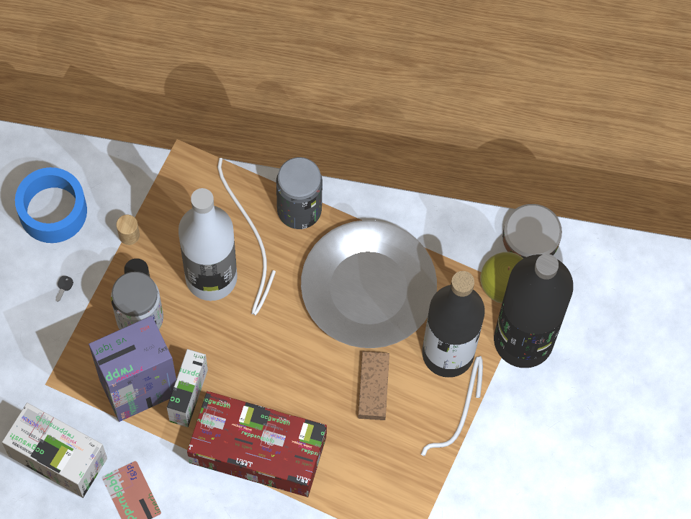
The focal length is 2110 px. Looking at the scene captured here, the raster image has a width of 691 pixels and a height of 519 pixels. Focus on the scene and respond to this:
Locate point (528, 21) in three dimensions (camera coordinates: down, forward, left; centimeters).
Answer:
(-44.2, 391.9, -34.1)

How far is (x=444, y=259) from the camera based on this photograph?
122.20 inches

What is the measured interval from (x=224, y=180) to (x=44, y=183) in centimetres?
26.4

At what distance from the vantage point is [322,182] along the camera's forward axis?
3.02 meters

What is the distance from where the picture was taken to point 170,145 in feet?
12.52

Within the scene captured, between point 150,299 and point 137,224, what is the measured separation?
16.4cm

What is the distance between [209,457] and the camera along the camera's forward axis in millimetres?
2926

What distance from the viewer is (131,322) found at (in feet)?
9.76

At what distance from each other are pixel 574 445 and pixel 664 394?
0.15 meters

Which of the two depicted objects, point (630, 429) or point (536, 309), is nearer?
point (536, 309)

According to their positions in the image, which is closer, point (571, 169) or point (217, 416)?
point (217, 416)

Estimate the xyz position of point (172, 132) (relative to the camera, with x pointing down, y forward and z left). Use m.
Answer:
(-0.231, 3.826, 0.314)

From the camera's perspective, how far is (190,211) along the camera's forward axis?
289.4 cm

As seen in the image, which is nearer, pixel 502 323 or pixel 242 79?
pixel 502 323

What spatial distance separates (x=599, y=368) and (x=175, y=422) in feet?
2.02

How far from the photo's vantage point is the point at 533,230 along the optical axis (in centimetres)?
308.5

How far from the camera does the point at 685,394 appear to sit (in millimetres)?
3038

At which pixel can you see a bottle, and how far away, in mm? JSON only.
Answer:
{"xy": [533, 310], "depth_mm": 2825}
